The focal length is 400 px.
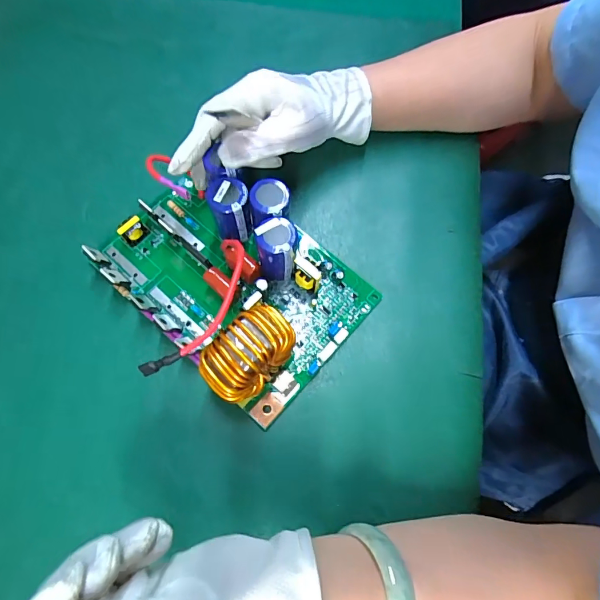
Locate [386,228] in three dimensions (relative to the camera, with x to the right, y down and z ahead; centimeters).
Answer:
(7.6, -6.3, 35.1)

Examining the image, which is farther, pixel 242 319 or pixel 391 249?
pixel 391 249

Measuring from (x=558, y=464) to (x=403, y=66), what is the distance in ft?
1.292

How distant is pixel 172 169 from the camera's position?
289mm

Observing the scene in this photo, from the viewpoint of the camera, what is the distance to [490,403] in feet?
1.213

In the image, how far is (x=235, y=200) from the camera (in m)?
0.287

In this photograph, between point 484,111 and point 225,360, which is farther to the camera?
point 484,111

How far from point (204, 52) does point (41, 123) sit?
0.582 feet

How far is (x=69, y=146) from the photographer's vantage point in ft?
1.239

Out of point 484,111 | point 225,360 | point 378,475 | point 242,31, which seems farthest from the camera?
point 242,31

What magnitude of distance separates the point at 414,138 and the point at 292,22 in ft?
0.612

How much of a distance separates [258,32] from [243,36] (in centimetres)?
1.6

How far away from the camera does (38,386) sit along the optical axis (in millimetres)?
301

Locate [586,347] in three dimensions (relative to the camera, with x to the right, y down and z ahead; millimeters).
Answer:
(200, 33, 281)

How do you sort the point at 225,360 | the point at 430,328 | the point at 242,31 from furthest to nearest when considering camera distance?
the point at 242,31, the point at 430,328, the point at 225,360

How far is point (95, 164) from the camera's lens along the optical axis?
0.375m

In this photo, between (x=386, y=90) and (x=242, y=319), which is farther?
(x=386, y=90)

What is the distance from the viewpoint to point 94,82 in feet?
1.294

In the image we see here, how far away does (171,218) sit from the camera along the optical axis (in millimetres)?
338

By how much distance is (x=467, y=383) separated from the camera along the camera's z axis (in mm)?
305

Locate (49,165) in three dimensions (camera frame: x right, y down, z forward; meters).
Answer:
(-0.229, -0.123, 0.367)

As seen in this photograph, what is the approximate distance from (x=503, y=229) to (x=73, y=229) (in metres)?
0.405

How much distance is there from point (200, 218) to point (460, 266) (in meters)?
0.221
